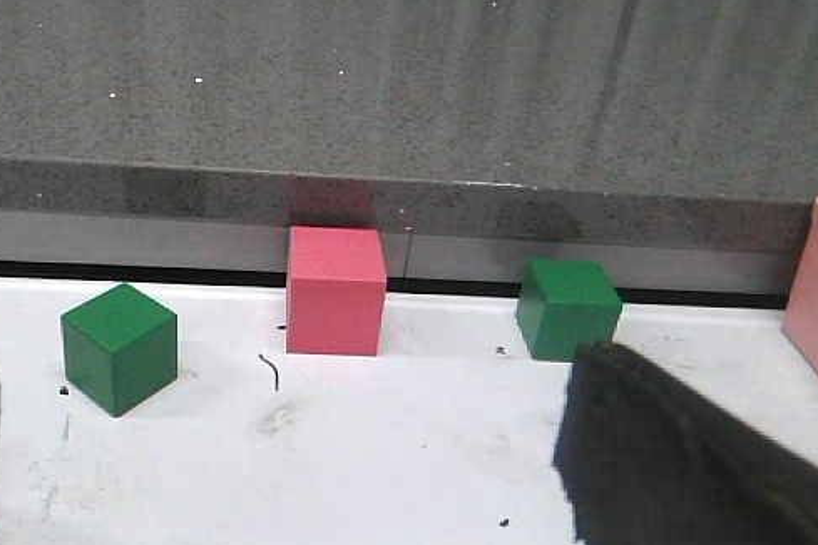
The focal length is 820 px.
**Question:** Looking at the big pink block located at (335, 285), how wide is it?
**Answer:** 6.0 centimetres.

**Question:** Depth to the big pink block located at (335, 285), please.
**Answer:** 50.0 centimetres.

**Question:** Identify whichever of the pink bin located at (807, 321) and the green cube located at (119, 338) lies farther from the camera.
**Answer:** The pink bin.

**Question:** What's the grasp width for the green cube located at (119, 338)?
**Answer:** 7.3 centimetres.

